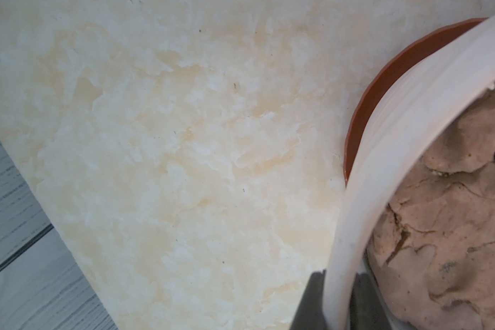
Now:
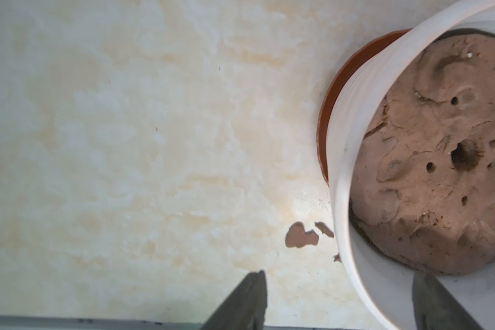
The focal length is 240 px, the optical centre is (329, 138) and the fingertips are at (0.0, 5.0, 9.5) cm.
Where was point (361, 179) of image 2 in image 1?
[410, 308]
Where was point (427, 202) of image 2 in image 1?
out of view
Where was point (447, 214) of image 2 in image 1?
out of view
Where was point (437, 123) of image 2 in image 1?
[485, 202]
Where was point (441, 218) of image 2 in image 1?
out of view
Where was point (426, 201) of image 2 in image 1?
out of view
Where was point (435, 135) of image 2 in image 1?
[490, 217]
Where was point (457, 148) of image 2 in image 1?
out of view
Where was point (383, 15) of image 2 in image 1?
[370, 47]
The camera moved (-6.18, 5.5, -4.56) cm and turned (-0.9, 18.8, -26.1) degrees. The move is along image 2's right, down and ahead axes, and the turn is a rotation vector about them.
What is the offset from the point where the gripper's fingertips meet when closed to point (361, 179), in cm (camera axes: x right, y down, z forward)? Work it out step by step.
Same point in image 1: (410, 308)
Lens distortion: small
With the camera's turn undone = (410, 308) rotated by (0.9, -18.8, 26.1) degrees = (251, 302)
Disparity in y = 302 − 179 = 123 px
Pixels from centre = 302 − 138 = 164 px
Depth = (focal length × move down − pixels from centre × move ahead) ÷ disparity = (240 × 5.5 − 164 × (-4.56)) ÷ 123 = (1320 − (-747.84)) ÷ 123 = 2067.84 ÷ 123 = 16.8 cm
Right of the camera ≈ 2.2 cm
Down from the camera ≈ 2.7 cm
Offset = (right, down, depth) − fingertips = (2.2, 2.7, 16.8) − (0.0, 5.0, 9.5) = (2.2, -2.3, 7.3) cm
Between the fingers? no
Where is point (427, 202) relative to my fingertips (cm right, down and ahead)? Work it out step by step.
Same point in image 1: out of view, so can't triangulate
Depth by eye ≈ 18.1 cm
Right of the camera ≈ 7.4 cm
Down from the camera ≈ 4.5 cm
Offset = (right, down, depth) − fingertips = (7.4, 4.5, 18.1) − (0.0, 5.0, 9.5) = (7.4, -0.5, 8.6) cm
Between the fingers? no
